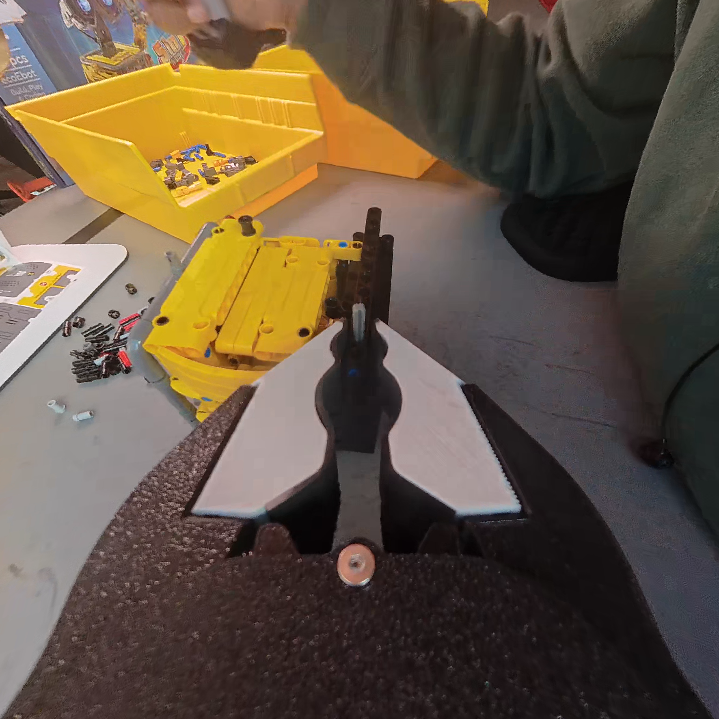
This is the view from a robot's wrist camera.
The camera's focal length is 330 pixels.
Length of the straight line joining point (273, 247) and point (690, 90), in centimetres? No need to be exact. ~22 cm
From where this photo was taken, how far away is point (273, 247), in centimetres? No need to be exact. It's roughly 18 cm from the lens.
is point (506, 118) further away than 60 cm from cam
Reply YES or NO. NO
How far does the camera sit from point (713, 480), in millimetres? Depth: 144 mm.
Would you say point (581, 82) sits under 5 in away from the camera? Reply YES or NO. NO
